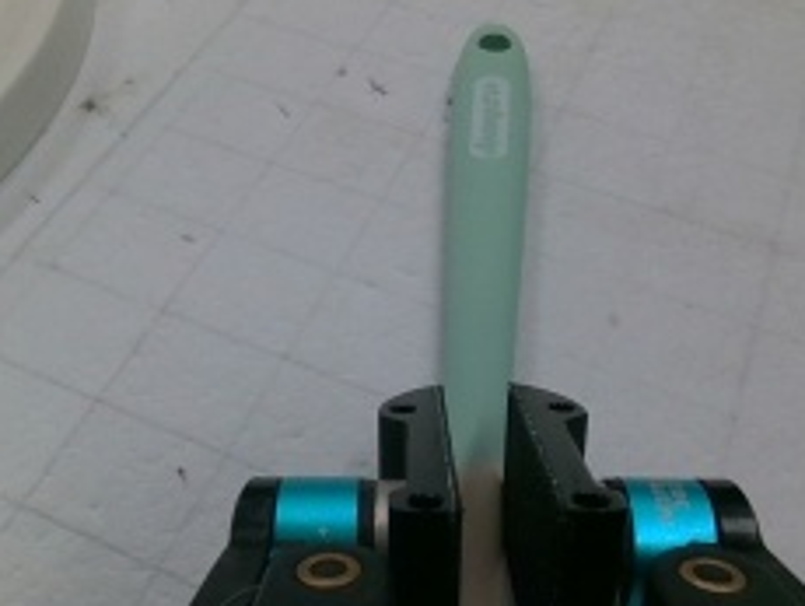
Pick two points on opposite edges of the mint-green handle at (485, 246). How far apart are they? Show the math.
Actual size ≈ 1.3 cm
Edges: (446, 244), (519, 248)
Size in the image = √((519 - 446)² + (248 - 244)²) = 73 px
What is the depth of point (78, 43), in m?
0.162
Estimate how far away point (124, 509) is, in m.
0.113
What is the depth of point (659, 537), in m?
0.077
